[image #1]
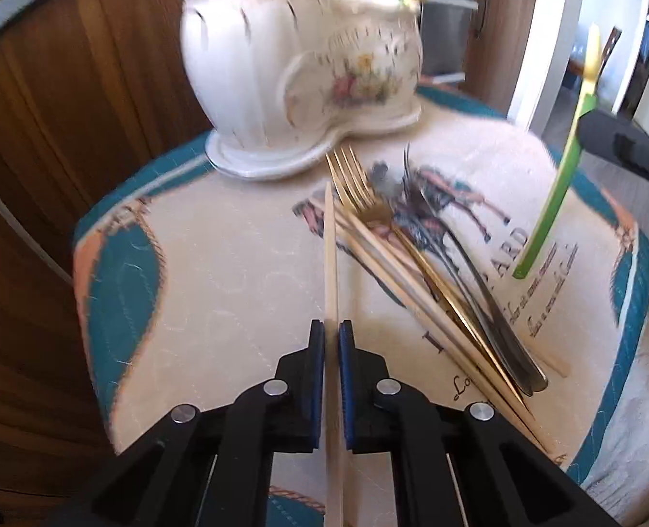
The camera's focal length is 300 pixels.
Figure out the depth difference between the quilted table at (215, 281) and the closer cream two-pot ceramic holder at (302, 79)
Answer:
Approximately 0.9 inches.
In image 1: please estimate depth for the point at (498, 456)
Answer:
Approximately 1.9 inches.
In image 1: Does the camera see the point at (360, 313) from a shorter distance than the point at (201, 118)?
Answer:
Yes.
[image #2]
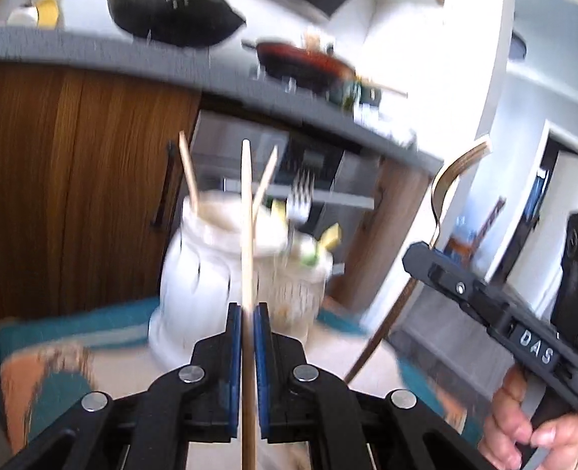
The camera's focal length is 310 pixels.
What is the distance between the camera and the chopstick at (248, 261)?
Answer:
Approximately 5.3 inches.
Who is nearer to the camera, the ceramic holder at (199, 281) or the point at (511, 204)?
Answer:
The ceramic holder at (199, 281).
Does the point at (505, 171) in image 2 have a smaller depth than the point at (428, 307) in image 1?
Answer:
No.
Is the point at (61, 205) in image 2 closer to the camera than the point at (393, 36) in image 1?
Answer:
No.
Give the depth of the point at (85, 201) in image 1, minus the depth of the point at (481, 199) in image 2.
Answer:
-104.6 inches.
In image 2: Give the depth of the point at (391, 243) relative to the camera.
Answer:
Approximately 46.7 inches.
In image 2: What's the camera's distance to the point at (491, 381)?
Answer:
Approximately 56.2 inches.
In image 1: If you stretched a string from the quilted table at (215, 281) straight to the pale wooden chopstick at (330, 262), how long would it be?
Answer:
Approximately 2.6 inches.
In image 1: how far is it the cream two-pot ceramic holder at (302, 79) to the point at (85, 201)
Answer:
Approximately 17.5 inches.
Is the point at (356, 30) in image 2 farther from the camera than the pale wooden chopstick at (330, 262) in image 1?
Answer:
Yes.
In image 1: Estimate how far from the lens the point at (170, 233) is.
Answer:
Approximately 7.0 inches.
